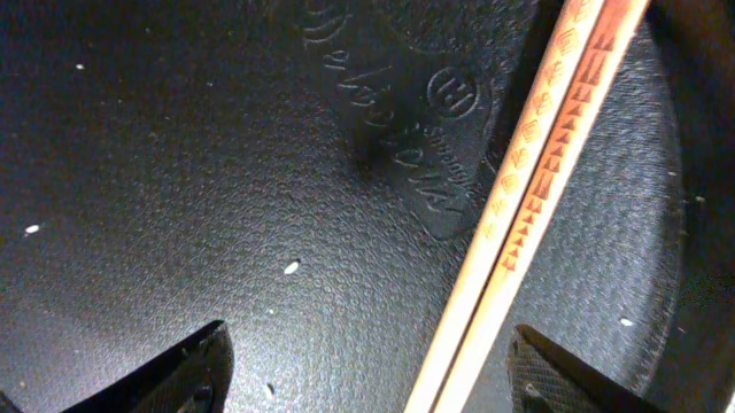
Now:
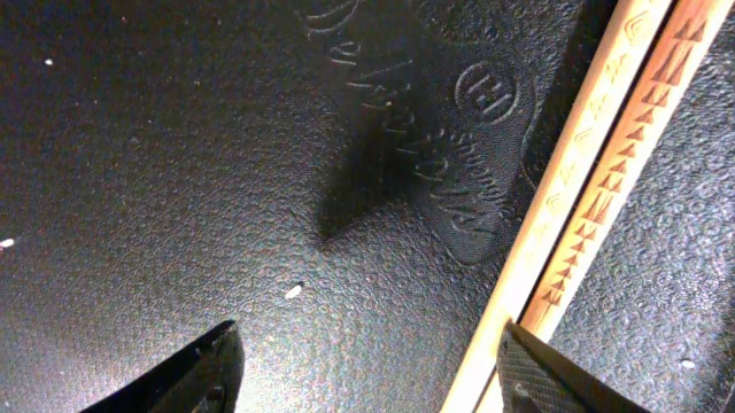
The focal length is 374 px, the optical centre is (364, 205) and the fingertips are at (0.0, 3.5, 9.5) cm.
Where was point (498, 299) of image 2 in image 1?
[467, 270]
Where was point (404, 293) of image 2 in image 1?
[388, 266]
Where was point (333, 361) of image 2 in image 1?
[326, 331]
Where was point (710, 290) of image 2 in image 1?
[639, 257]
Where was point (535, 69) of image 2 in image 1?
[491, 73]
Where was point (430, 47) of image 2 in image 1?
[406, 55]
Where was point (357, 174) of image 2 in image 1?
[346, 162]
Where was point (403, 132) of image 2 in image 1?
[384, 126]
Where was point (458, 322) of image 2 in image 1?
[434, 292]
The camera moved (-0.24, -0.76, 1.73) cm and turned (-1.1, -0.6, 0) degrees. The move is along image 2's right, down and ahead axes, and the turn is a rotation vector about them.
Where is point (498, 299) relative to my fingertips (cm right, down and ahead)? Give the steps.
In image 1: (467, 270)
Lens distortion: small
Corrected for the turn = (467, 270) rotated by (1.1, 0.6, 0) degrees = (471, 263)
Parallax in y = 263 - 299 = -36 px
Pixels from centre = 263 - 205 = 58 px
Depth = (focal length * move down - pixels from centre * move ahead) / parallax = (374 * (-0.76) - 58 * 1.73) / (-36) = (-284.24 - 100.34) / (-36) = -384.58 / (-36) = 10.7 cm
Right of the camera = (x - centre x) * depth / focal length = (498 - 364) * 10.7 / 374 = 3.8 cm
Down from the camera = (y - centre y) * depth / focal length = (299 - 205) * 10.7 / 374 = 2.7 cm
From the fingertips = (right, down, depth) - fingertips = (3.8, 2.7, 10.7) - (0.0, 3.5, 9.5) = (3.8, -0.8, 1.2) cm
Between the fingers? maybe
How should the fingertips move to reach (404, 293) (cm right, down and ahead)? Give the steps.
In image 1: (388, 266)
Lens distortion: small
Corrected for the turn = (388, 266) rotated by (1.1, 0.6, 0) degrees = (392, 259)
Parallax in y = 259 - 293 = -34 px
Pixels from centre = 259 - 205 = 54 px
Depth = (focal length * move down - pixels from centre * move ahead) / parallax = (374 * (-0.76) - 54 * 1.73) / (-34) = (-284.24 - 93.42) / (-34) = -377.66 / (-34) = 11.1 cm
Right of the camera = (x - centre x) * depth / focal length = (404 - 364) * 11.1 / 374 = 1.2 cm
Down from the camera = (y - centre y) * depth / focal length = (293 - 205) * 11.1 / 374 = 2.6 cm
From the fingertips = (right, down, depth) - fingertips = (1.2, 2.6, 11.1) - (0.0, 3.5, 9.5) = (1.2, -0.9, 1.6) cm
Between the fingers? no
